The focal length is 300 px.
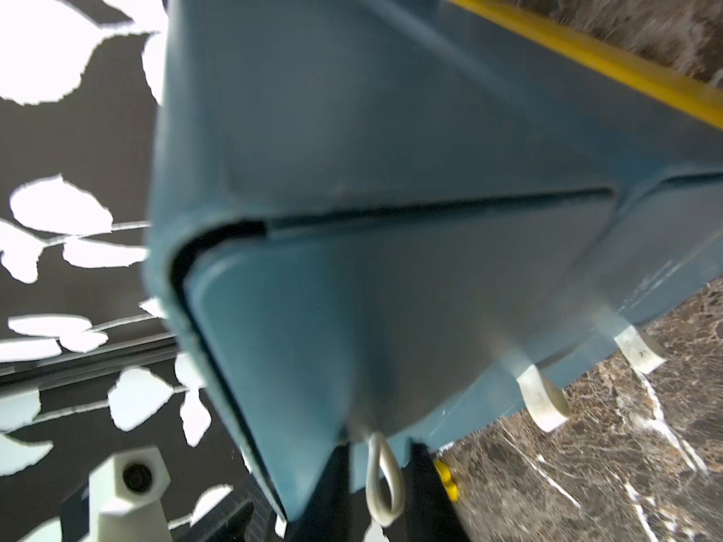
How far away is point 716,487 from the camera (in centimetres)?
15.7

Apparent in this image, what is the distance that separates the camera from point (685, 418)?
166 mm

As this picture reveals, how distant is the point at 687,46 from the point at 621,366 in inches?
6.82

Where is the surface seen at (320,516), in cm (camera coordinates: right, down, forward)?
(-0.8, 4.8, 6.3)

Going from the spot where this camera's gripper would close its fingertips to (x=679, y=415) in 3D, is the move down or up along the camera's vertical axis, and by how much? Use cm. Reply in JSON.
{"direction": "down", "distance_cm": 2.8}

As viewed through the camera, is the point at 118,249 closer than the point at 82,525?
No

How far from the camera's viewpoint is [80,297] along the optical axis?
1.476 feet

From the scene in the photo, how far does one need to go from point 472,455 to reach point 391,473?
0.368 m

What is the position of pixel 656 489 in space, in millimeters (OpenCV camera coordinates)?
(195, 134, 186)

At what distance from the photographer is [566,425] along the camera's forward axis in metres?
0.243

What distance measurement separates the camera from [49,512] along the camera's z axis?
47.3 centimetres

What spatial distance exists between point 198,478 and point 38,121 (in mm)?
524

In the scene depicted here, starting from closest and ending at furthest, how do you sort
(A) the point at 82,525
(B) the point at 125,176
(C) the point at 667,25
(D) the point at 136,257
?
(C) the point at 667,25, (A) the point at 82,525, (B) the point at 125,176, (D) the point at 136,257

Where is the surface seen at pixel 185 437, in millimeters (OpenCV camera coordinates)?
(-316, 281, 559)

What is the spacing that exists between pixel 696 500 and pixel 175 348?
2.385 feet

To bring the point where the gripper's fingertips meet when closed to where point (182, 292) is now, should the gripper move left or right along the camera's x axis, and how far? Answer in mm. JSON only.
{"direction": "left", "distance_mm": 30}

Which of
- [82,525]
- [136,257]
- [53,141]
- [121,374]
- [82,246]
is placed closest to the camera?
[82,525]

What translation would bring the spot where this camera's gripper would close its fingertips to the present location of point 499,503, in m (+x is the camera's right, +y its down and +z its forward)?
(0.157, 0.203, 0.249)

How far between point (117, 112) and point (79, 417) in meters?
0.511

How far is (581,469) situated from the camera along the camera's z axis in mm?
235

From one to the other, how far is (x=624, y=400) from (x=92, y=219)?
0.532m

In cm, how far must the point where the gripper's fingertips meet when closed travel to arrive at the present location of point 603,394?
21.0

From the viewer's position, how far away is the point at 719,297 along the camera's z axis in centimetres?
14.7

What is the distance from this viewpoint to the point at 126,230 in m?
0.390

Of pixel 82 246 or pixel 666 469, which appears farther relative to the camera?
pixel 82 246

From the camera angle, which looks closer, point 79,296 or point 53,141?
point 53,141

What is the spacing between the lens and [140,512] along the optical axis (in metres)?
0.185
